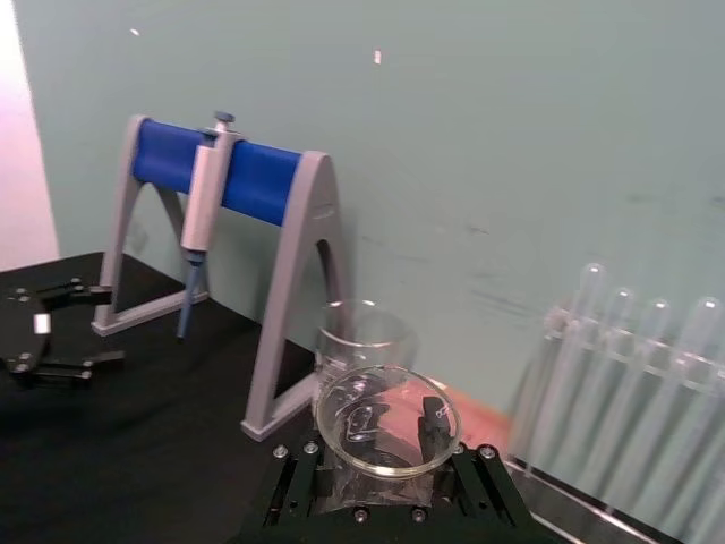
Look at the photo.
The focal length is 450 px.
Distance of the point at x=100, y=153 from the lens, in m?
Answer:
0.79m
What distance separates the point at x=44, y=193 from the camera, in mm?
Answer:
963mm
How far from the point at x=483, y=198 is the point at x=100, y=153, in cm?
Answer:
71cm
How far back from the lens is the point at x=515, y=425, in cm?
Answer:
42cm
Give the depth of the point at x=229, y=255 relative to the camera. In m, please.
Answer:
0.65m
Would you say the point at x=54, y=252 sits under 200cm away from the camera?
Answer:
yes
